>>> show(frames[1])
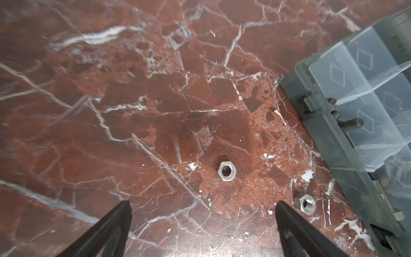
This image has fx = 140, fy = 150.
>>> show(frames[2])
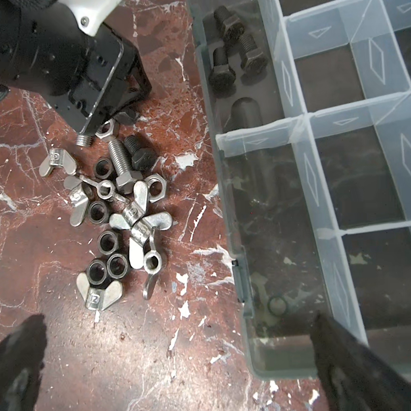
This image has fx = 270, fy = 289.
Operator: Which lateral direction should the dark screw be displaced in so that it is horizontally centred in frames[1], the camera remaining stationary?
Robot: left
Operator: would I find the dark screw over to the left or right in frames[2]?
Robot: left
